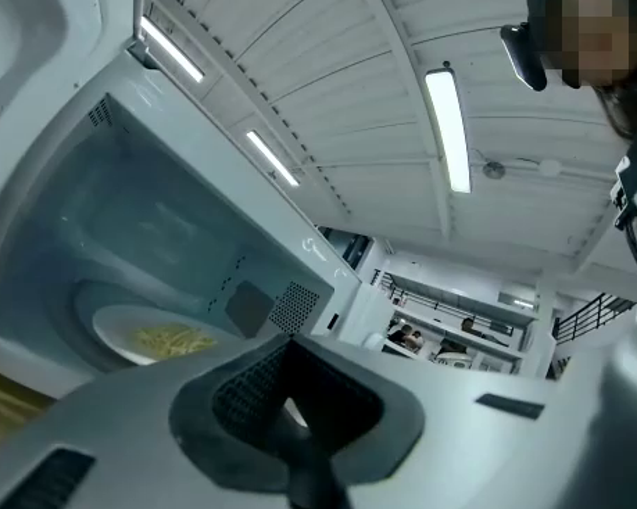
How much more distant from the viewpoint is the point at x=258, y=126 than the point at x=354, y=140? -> 36 centimeters
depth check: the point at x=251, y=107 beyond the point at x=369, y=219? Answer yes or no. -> no
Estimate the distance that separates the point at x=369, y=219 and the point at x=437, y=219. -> 110 centimeters
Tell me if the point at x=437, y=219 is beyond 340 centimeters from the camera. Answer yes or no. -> no
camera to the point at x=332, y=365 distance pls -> 8 centimeters
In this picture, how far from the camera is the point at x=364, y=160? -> 218 centimeters
